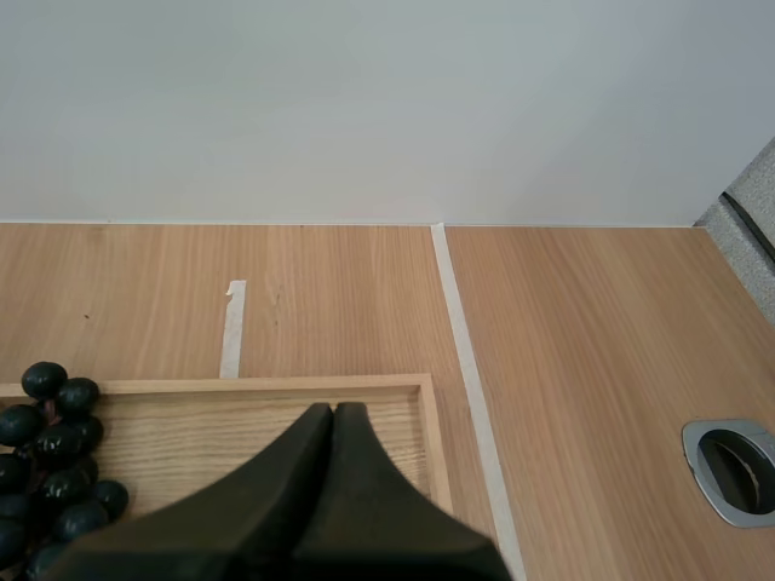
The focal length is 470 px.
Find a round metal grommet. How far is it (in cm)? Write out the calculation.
Position in the image: (732, 471)
Edge pixels: (728, 420), (728, 523)
Size in pixels = 523 - 420 = 103 px
Actual size ≈ 7.2 cm
Depth = focal length * actual size / size in pixels = 470 * 7.2 / 103 = 32.9 cm
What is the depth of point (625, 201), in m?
0.414
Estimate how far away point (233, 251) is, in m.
0.371
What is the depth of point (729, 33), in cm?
29.8
